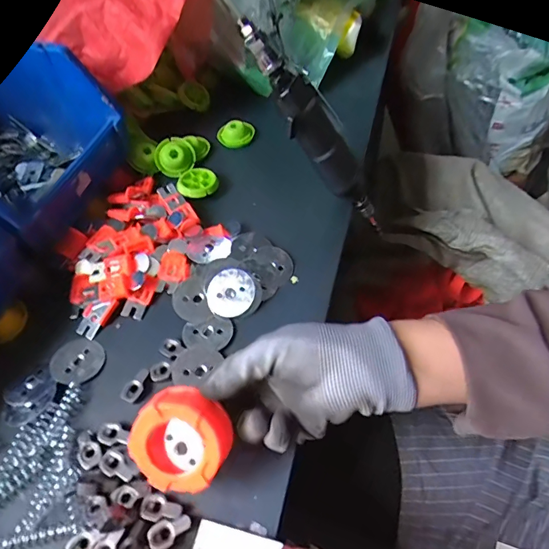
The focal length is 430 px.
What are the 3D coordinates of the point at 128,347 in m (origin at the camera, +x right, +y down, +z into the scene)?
(-0.137, 0.068, 0.403)

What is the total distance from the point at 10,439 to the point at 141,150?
34.5 centimetres

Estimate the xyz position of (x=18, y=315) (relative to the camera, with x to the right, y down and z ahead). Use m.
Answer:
(-0.255, 0.041, 0.428)

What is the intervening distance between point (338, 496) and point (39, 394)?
33.5 cm

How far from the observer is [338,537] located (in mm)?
478

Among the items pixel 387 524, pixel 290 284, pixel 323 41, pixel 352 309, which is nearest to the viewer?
pixel 290 284

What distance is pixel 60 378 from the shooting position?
15.05 inches

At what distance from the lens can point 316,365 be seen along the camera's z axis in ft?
0.942

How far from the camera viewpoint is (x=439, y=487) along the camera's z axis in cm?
41.6

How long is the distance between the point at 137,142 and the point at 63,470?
0.386 m

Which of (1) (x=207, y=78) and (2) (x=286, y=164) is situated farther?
(1) (x=207, y=78)

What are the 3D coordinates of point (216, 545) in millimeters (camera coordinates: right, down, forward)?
(-41, 189, 299)

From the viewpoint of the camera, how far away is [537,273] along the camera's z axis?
60.4cm

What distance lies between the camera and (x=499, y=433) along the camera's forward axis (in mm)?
324

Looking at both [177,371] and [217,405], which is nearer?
[217,405]

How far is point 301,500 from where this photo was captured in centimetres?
48.5

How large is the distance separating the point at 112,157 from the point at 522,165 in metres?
0.957

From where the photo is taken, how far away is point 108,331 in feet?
1.359

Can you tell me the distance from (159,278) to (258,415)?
0.633ft

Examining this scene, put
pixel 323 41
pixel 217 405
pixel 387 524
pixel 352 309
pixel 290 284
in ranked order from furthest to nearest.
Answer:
pixel 352 309 > pixel 323 41 > pixel 387 524 > pixel 290 284 > pixel 217 405

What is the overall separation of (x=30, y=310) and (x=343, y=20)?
1.777 ft

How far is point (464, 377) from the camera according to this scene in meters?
0.308

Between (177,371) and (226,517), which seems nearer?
(226,517)
